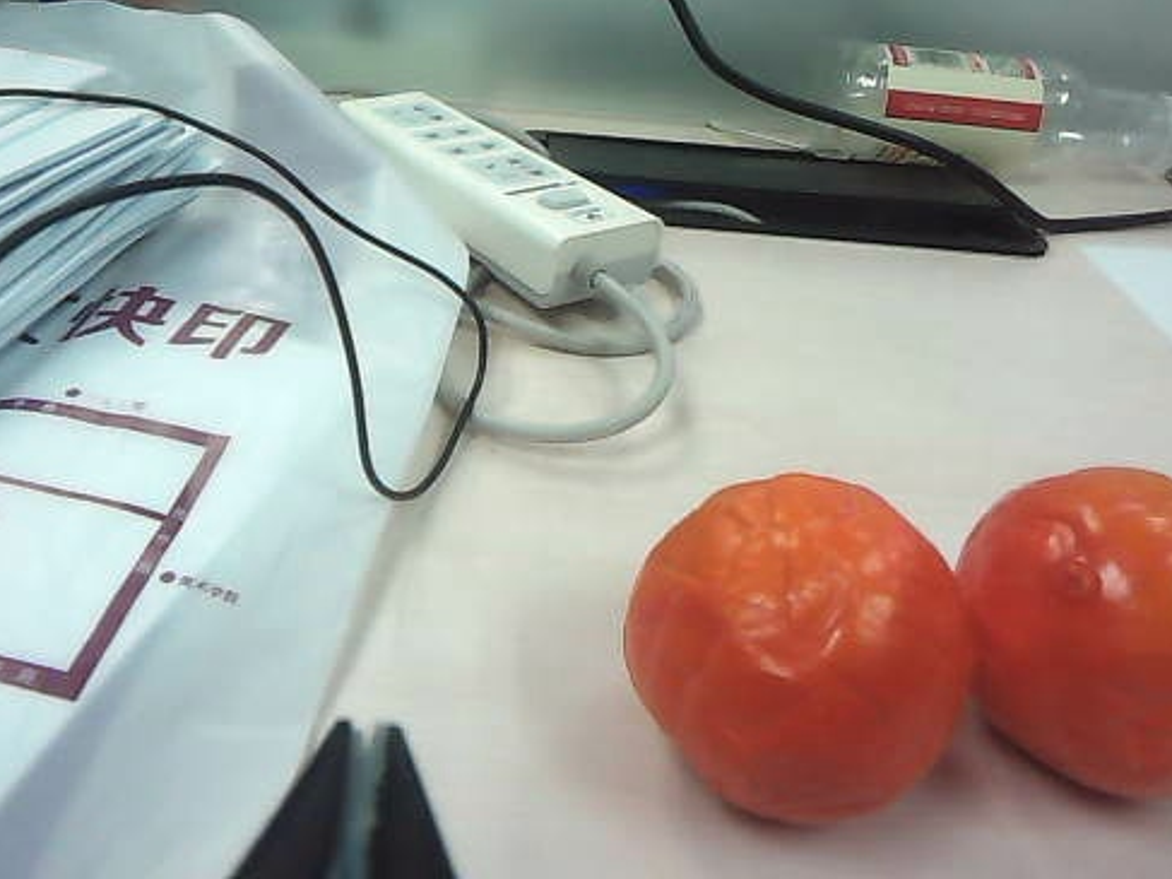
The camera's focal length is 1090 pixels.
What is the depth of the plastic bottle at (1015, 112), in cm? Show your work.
Real size ≈ 5.9 cm
Edges: (1009, 168), (1021, 58)
Apparent size = √((1021 − 1009)² + (168 − 58)²) = 111 px
Depth = focal length × real size ÷ apparent size = 1090 × 5.9 ÷ 111 = 57.9 cm
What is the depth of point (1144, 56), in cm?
62.8
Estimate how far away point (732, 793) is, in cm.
24.3
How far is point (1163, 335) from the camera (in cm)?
47.5
